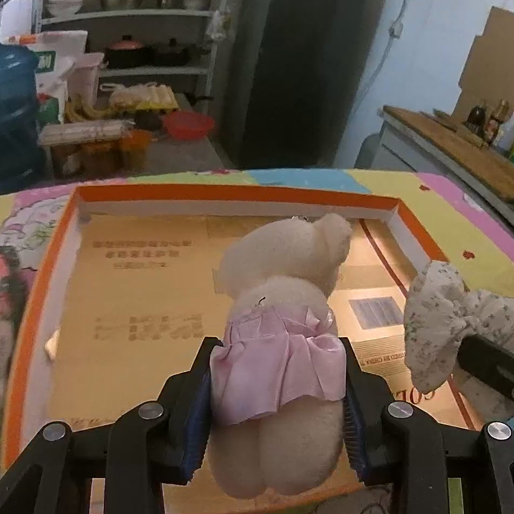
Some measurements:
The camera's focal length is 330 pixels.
Could you tell me whether the white plush toy seen at (277, 374) would fit into a gap 3 inches wide?
A: Yes
B: No
=> A: Yes
Give me the range from the camera to the white plush toy seen at (277, 374).
A: 3 inches
B: 6 inches
C: 2 inches
=> A: 3 inches
